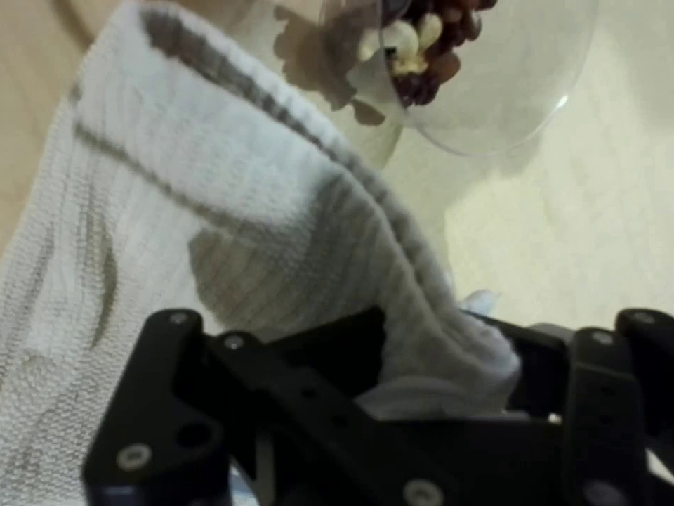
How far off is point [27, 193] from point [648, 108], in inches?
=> 13 in
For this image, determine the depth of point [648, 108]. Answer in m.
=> 0.32 m
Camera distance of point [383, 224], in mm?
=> 141 mm
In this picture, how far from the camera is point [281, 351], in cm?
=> 11 cm
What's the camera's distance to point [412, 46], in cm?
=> 19 cm
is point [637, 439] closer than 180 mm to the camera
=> yes
